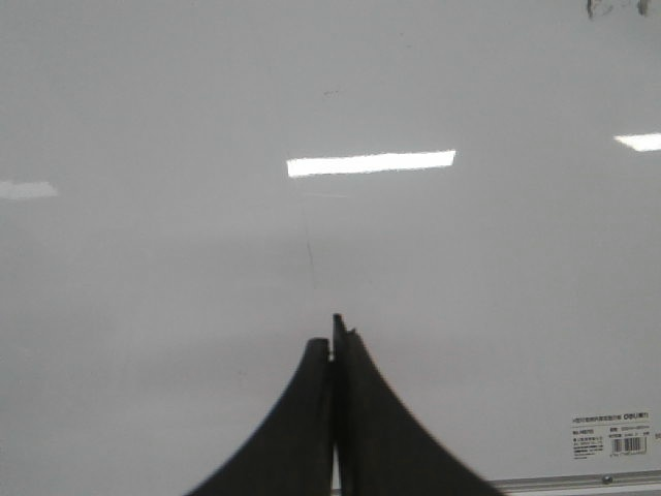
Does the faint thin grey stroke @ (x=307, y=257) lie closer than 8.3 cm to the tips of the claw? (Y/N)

N

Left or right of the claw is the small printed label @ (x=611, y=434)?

right

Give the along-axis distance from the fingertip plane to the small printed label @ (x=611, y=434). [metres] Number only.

0.165

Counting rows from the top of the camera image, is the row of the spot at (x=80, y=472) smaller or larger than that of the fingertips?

larger

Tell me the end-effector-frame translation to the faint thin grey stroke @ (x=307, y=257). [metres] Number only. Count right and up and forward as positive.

-0.017, -0.051, 0.190

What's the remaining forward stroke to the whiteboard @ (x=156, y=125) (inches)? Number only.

8.4

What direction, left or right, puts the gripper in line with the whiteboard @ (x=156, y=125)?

left

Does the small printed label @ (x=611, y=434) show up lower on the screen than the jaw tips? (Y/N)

Y

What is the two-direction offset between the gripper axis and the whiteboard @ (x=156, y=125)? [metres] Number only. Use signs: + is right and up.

-0.108, 0.025

